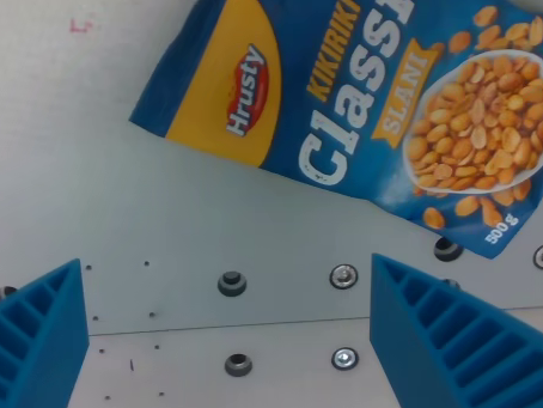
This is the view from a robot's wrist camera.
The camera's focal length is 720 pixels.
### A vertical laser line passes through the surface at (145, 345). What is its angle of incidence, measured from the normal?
0 degrees

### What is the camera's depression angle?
69 degrees

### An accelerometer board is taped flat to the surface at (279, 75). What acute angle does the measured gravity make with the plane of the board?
86 degrees

